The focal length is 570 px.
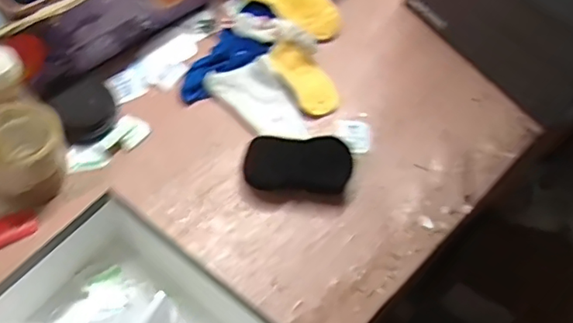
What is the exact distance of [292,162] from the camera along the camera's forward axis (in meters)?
0.678

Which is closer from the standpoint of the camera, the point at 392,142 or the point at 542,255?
the point at 392,142

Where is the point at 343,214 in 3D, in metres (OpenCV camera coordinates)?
(0.065, 0.061, 0.686)

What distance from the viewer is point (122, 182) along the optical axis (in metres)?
0.649

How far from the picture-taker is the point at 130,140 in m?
0.689

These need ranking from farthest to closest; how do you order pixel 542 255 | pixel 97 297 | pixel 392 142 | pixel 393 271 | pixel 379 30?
pixel 542 255 > pixel 379 30 > pixel 392 142 > pixel 393 271 > pixel 97 297

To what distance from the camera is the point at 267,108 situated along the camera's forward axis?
0.745 meters

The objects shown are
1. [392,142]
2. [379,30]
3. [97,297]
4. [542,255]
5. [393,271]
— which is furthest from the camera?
[542,255]

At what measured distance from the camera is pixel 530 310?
1.208 metres

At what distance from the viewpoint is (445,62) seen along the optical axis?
86.3cm

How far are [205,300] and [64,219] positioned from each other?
0.593 feet

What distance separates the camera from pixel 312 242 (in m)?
0.653

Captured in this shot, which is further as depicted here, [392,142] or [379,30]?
[379,30]

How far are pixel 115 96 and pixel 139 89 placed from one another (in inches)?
1.36

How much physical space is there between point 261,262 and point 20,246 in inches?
10.25

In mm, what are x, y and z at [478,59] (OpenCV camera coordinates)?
(262, -142, 818)

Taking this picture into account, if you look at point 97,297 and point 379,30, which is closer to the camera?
point 97,297

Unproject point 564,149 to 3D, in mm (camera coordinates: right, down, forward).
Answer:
(448, -22, 985)

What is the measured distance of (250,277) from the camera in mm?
614

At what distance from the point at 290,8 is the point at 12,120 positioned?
1.381 ft

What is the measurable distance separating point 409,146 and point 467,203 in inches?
3.88

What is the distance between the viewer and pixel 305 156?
2.222ft

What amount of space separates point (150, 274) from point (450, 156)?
1.292ft
